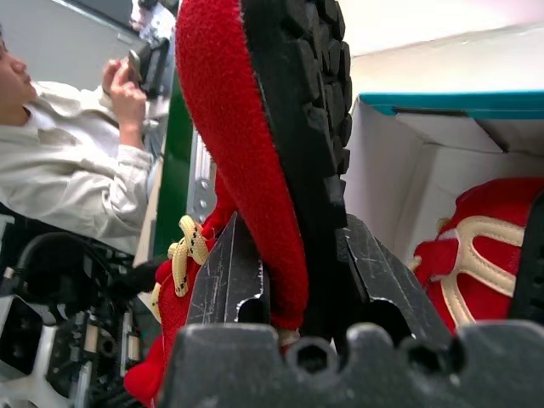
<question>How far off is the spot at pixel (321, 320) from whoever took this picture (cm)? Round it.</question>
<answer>7 centimetres</answer>
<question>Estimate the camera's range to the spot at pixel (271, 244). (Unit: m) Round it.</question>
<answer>0.06 metres</answer>
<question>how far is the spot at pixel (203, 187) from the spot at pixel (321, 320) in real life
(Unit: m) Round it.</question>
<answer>0.36 metres</answer>
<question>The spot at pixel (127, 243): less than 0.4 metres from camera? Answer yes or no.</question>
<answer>No</answer>
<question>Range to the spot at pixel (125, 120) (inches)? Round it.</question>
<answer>32 inches</answer>
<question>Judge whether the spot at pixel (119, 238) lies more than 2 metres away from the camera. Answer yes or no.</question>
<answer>No</answer>
